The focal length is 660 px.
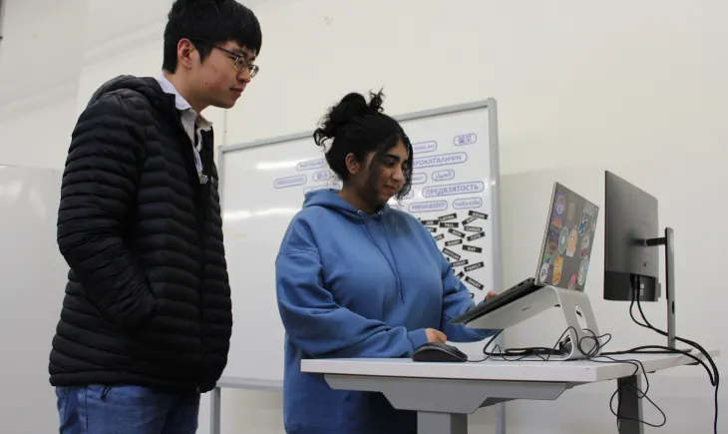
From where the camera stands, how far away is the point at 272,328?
2.72 m

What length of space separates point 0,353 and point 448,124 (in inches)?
78.8

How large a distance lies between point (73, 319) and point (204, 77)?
0.49 meters

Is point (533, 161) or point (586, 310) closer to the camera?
point (586, 310)

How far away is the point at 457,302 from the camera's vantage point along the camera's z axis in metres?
1.59

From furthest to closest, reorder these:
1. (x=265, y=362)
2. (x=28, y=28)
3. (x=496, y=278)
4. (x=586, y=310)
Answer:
(x=28, y=28), (x=265, y=362), (x=496, y=278), (x=586, y=310)

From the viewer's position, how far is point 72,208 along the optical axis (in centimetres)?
106

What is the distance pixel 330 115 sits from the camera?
5.42 ft

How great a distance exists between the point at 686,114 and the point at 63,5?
11.0 feet

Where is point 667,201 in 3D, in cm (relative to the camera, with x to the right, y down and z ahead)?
(101, -5, 220)

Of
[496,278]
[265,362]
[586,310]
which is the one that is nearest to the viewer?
[586,310]

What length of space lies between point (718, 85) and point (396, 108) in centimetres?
121

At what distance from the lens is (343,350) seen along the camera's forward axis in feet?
4.17

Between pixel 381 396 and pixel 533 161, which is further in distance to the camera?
pixel 533 161

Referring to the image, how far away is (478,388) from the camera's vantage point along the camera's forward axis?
3.38ft

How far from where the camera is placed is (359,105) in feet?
5.33

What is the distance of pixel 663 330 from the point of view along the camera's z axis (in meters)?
2.14

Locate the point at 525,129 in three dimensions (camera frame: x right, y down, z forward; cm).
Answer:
(60, -33, 247)

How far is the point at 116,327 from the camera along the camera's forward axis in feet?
3.50

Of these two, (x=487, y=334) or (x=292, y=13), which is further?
(x=292, y=13)

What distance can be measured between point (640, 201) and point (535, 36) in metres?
0.98

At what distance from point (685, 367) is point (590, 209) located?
99cm

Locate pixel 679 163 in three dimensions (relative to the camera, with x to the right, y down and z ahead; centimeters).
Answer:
(105, -18, 219)
